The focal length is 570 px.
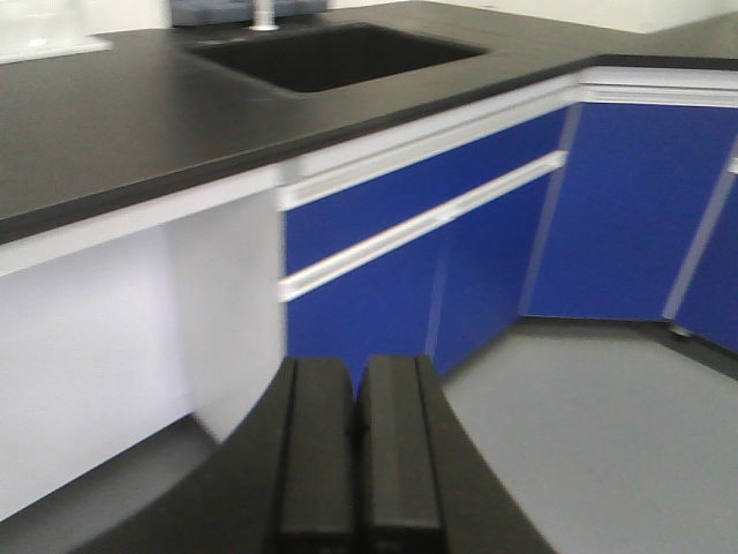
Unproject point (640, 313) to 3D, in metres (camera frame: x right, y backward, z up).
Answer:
(0.745, -1.490, -0.161)

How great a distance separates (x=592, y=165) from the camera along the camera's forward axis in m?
1.255

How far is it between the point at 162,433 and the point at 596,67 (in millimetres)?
1174

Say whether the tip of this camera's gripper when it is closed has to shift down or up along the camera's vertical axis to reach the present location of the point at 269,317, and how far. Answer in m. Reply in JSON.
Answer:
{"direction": "down", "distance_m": 0.069}

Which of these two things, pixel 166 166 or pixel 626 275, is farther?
pixel 626 275

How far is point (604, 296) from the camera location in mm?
1458

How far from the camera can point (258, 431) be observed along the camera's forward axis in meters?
0.088

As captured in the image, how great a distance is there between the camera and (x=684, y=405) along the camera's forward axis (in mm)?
1302

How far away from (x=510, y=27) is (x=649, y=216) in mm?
548

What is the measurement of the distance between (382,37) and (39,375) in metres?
0.981

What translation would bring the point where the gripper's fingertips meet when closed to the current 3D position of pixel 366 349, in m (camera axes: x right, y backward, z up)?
(0.020, -0.886, -0.143)

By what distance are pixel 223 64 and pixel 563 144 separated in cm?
73.3

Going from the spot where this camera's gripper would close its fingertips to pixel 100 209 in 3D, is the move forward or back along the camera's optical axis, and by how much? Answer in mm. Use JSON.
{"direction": "forward", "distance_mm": 418}

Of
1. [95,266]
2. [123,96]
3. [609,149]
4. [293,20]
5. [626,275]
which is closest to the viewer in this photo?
[123,96]

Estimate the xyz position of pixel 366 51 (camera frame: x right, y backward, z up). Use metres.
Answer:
(0.028, -1.349, 0.474)

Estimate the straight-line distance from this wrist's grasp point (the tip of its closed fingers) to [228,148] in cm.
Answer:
55.2

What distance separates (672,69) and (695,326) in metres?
0.676

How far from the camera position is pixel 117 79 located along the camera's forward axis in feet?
2.851

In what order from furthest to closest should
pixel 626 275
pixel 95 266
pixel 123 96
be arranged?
pixel 626 275, pixel 95 266, pixel 123 96

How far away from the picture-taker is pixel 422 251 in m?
1.005

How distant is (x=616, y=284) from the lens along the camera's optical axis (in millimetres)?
1439

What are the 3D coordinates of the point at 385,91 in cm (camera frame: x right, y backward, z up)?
(4.7, -85.7, 24.1)

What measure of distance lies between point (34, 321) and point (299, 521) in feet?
3.287

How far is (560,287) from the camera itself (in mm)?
1441

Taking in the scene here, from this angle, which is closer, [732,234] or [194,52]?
[194,52]

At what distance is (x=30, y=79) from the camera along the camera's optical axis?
2.790 feet

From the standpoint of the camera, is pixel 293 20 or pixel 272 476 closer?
pixel 272 476
